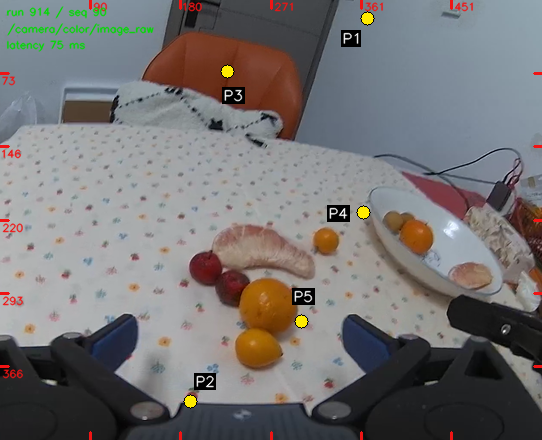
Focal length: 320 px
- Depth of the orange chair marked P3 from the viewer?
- Approximately 92.1 cm
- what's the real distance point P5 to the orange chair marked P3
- Approximately 89.1 cm
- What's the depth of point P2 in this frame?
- Approximately 15.4 cm
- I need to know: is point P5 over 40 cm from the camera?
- No
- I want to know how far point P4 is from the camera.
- Approximately 42.8 cm
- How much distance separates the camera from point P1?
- Approximately 135.0 cm
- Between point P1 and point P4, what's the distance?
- Approximately 143.2 cm
